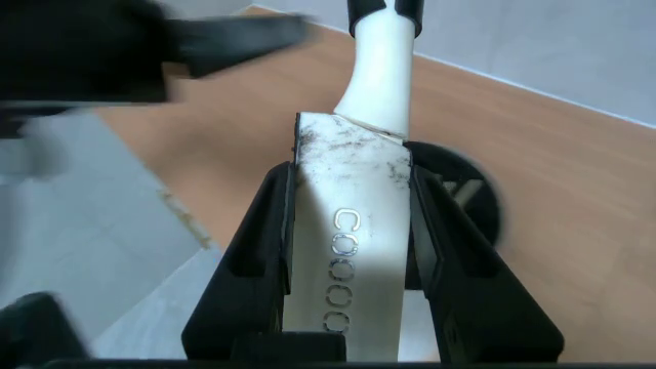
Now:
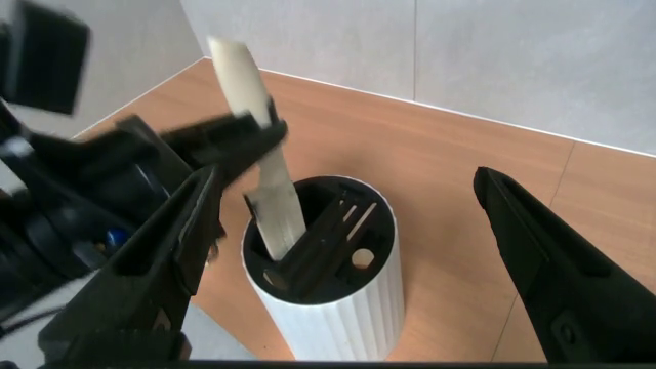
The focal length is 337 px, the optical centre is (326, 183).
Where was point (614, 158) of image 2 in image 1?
out of view
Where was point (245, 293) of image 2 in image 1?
hidden
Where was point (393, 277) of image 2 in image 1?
hidden
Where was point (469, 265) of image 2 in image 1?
[543, 262]
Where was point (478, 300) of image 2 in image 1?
[552, 302]
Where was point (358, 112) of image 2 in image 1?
[420, 79]
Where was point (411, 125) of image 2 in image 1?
[480, 100]
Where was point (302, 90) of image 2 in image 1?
hidden
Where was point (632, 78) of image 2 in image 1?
out of view
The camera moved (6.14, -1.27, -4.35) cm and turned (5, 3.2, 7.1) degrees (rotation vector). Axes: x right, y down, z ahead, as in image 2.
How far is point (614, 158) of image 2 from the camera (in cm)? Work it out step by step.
Match in image 1: out of view, so can't triangulate
Depth: about 54.5 cm
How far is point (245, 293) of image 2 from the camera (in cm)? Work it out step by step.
Match in image 1: hidden, so can't triangulate
Depth: about 49.5 cm
